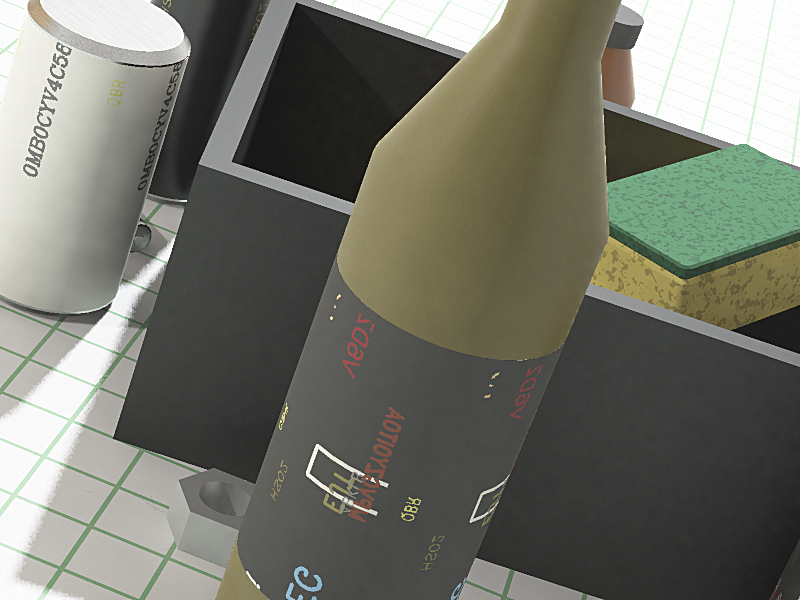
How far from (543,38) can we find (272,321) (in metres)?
0.210

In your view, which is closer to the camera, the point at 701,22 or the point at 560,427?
the point at 560,427

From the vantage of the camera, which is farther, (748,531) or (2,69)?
(2,69)

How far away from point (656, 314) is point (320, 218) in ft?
0.412

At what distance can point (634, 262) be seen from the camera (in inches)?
32.93

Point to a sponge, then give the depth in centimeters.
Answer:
(707, 237), 83.9 centimeters

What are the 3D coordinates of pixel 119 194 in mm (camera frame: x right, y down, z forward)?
(-111, -42, 852)

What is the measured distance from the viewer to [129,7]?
857 mm

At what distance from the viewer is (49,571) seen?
72.9 cm

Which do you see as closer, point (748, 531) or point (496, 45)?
point (496, 45)

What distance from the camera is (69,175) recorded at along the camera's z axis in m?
0.839

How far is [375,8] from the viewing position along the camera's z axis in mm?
1310

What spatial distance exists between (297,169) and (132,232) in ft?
0.366

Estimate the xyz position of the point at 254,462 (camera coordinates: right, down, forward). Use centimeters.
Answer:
(-5.5, 6.1, 81.1)

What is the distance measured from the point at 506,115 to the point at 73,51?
25.7cm

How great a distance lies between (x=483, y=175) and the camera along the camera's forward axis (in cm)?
61.6

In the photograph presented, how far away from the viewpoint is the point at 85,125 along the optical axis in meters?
0.829

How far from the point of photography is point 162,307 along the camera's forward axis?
785 mm
